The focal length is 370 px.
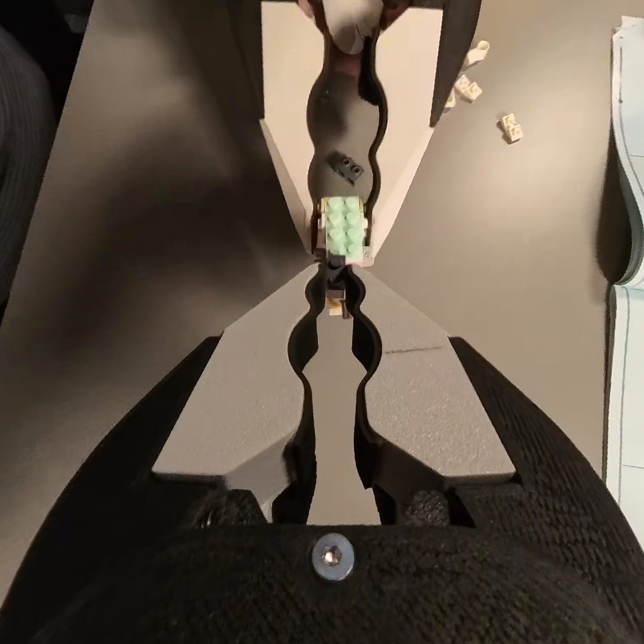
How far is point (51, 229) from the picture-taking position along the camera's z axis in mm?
229

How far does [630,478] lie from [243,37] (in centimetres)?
29.2

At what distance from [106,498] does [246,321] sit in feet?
0.167

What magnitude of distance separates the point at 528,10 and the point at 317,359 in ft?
0.897

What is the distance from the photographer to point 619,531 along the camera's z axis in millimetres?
56

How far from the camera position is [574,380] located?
0.693 feet

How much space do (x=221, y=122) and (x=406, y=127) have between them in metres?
0.138

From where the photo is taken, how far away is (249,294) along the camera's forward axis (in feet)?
0.729

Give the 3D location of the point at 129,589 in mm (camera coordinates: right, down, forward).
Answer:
(-24, 34, 50)

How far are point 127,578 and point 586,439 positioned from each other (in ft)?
0.782

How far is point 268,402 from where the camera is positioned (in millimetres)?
80

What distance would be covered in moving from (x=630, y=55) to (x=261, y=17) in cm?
25.4

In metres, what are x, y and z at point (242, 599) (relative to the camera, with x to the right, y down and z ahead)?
(-0.010, 0.034, 0.049)

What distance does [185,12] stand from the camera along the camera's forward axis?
0.787ft

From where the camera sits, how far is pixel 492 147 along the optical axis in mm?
225

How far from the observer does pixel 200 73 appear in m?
0.236

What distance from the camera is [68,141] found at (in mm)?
234

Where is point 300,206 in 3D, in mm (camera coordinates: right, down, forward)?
(-9, -54, 168)
